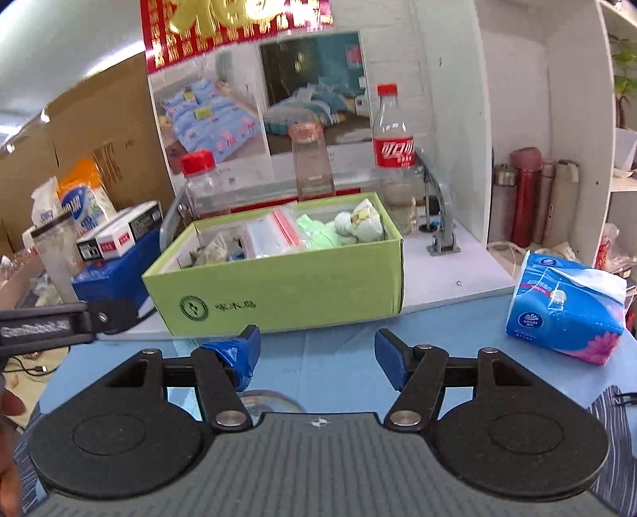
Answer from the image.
(1) closer to camera: the surface at 193,271 or the surface at 101,344?
Solution: surface at 193,271
(2) What's the distance to the surface at 246,230 from the camera position in mm? Number only.
Solution: 364
(3) camera to the surface at 197,92 distance pls
[mm] Number only.
Solution: 453
(4) Estimate depth: the surface at 287,198. [mm] Number only.
Solution: 508
(5) Looking at this photo, what's the depth of the surface at 462,108 in mm? Number only.
Solution: 373
(6) how far the surface at 101,344 from the surface at 287,198
[mm] Number only.
Solution: 398
(7) How far is the surface at 251,208 from where the picture was taken in mm? Number only.
Solution: 501
